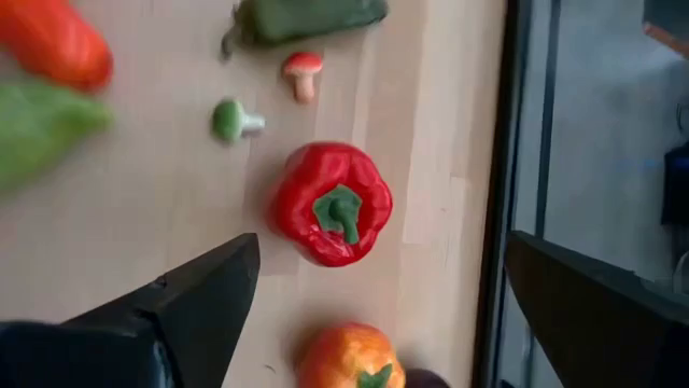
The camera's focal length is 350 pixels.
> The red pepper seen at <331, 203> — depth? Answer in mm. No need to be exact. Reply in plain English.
204 mm from the camera.
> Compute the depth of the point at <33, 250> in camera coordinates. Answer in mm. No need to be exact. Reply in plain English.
It's about 204 mm away.
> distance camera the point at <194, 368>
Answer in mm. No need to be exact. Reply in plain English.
72 mm from the camera.
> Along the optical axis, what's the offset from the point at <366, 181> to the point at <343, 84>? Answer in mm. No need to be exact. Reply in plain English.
By about 78 mm.
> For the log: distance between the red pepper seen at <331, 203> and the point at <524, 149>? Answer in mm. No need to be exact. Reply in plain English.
It's about 258 mm.
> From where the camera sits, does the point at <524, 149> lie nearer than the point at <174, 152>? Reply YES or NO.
NO
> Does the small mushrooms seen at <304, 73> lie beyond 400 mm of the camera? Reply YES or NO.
NO
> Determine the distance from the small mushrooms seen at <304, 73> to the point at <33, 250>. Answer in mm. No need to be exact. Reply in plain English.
Close to 204 mm.
